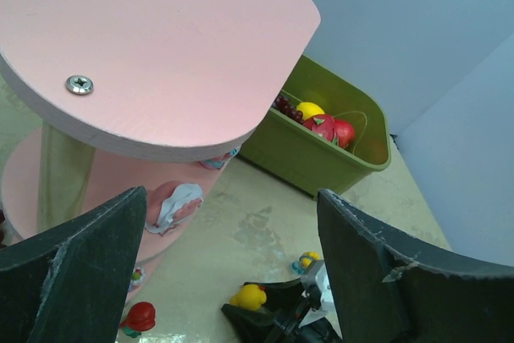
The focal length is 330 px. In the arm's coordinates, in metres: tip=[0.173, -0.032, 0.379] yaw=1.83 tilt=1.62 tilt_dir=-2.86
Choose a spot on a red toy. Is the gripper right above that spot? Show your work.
Red toy: pixel (142, 313)
Where the gripper would land: (217, 214)
Gap right in the picture ≈ 0.022 m (measured parallel to the ground, though from here the point appears left of the landing spot)
Gap up in the picture ≈ 0.046 m (measured parallel to the ground, though from here the point appears below the landing spot)
Picture right, in the arm's axes = (cos(yaw), sin(yaw)) = (cos(1.83), sin(1.83)) = (-0.256, 0.967)
Picture up, in the arm's axes = (-sin(yaw), cos(yaw)) = (-0.967, -0.256)
Move = gap right · picture right + gap up · picture up = 0.022 · (-0.256, 0.967) + 0.046 · (-0.967, -0.256) = (-0.050, 0.009) m
Goal = tip + move = (0.173, -0.032) + (-0.050, 0.009) = (0.123, -0.023) m
Distance to move = √((-0.050)² + 0.009²) = 0.051 m
Lined up (within 0.02 m)? 0.051 ≥ 0.02, so no
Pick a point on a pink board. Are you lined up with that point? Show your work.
Pink board: pixel (189, 31)
Where the gripper would land: (217, 214)
Gap right in the picture ≈ -0.035 m
Gap up in the picture ≈ 0.149 m
Picture right, in the arm's axes = (cos(yaw), sin(yaw)) = (cos(1.83), sin(1.83)) = (-0.256, 0.967)
Picture up, in the arm's axes = (-sin(yaw), cos(yaw)) = (-0.967, -0.256)
Move = gap right · picture right + gap up · picture up = -0.035 · (-0.256, 0.967) + 0.149 · (-0.967, -0.256) = (-0.135, -0.072) m
Goal = tip + move = (0.173, -0.032) + (-0.135, -0.072) = (0.038, -0.104) m
Distance to move = √((-0.135)² + (-0.072)²) = 0.153 m
Lined up (within 0.02 m)? 0.153 ≥ 0.02, so no
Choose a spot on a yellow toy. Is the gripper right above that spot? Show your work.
Yellow toy: pixel (251, 296)
Where the gripper would land: (217, 214)
Gap right in the picture ≈ 0.169 m
Gap up in the picture ≈ 0.089 m (measured parallel to the ground, though from here the point appears below the landing spot)
Picture right, in the arm's axes = (cos(yaw), sin(yaw)) = (cos(1.83), sin(1.83)) = (-0.256, 0.967)
Picture up, in the arm's axes = (-sin(yaw), cos(yaw)) = (-0.967, -0.256)
Move = gap right · picture right + gap up · picture up = 0.169 · (-0.256, 0.967) + 0.089 · (-0.967, -0.256) = (-0.129, 0.141) m
Goal = tip + move = (0.173, -0.032) + (-0.129, 0.141) = (0.044, 0.109) m
Distance to move = √((-0.129)² + 0.141²) = 0.191 m
Lined up (within 0.02 m)? 0.191 ≥ 0.02, so no
